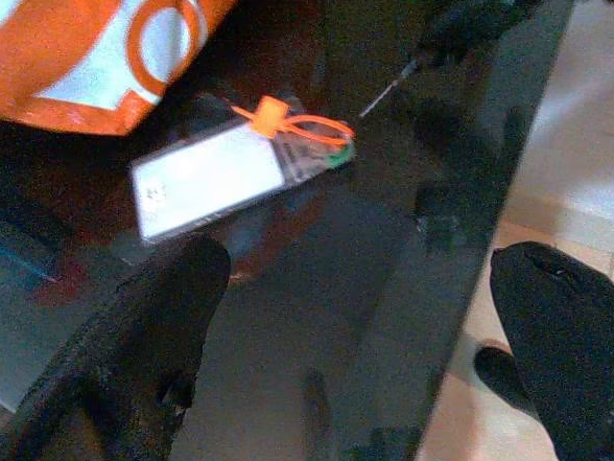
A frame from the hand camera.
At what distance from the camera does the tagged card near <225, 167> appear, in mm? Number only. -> 234
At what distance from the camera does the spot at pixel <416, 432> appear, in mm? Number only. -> 164
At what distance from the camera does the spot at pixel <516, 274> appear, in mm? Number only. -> 90
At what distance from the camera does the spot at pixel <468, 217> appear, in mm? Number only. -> 203
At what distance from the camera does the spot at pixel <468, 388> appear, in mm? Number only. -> 773
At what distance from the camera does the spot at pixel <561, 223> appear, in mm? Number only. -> 888
